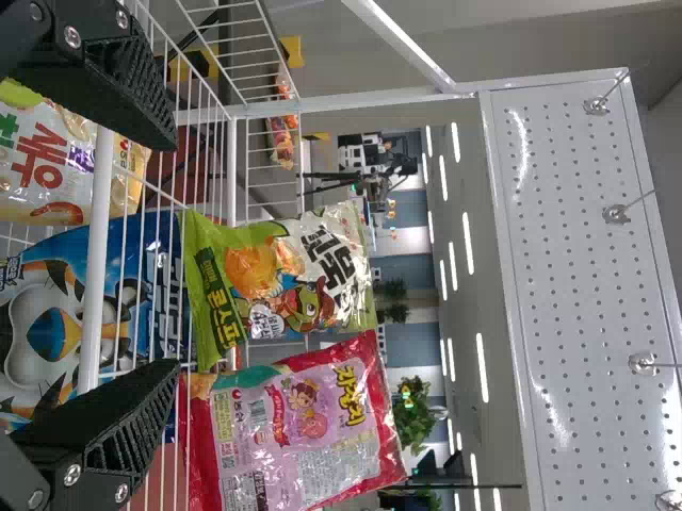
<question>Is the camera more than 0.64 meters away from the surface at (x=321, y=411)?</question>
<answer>no</answer>
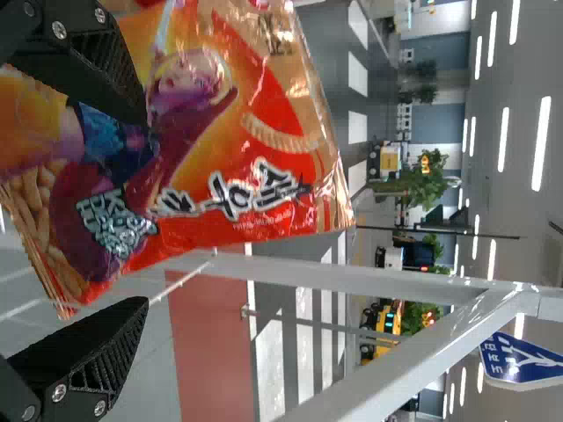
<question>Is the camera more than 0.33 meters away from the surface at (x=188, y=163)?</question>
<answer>no</answer>
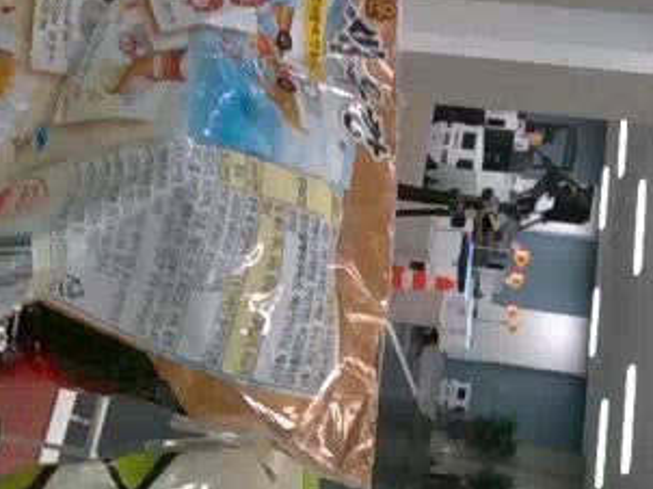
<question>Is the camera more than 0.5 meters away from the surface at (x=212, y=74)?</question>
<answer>no</answer>
